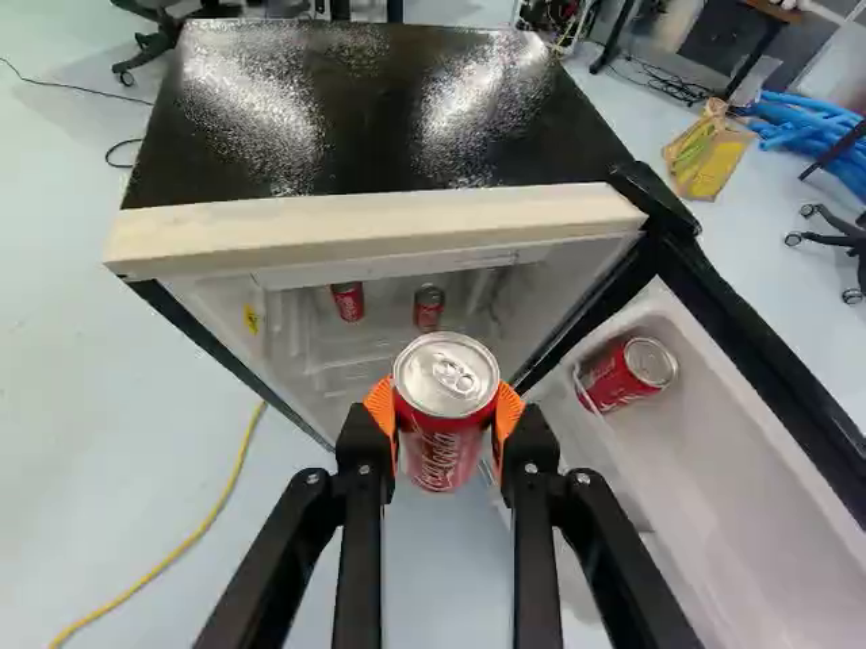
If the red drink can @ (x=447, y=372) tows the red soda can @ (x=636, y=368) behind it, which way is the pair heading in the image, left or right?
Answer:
left
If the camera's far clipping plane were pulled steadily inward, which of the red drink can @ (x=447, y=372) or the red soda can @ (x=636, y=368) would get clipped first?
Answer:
the red soda can
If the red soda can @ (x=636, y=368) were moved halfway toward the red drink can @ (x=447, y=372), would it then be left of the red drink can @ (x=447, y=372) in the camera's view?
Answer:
no
